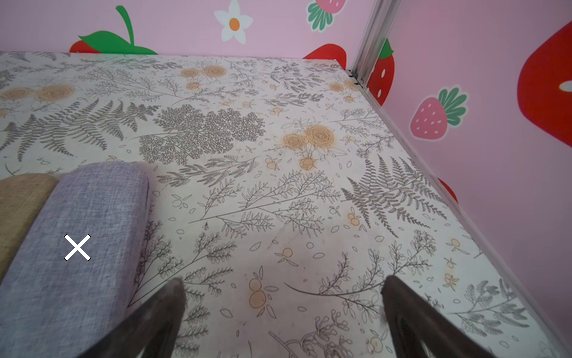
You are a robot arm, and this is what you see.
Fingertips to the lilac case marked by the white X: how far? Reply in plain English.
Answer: The separation between the fingertips and the lilac case marked by the white X measures 163 millimetres.
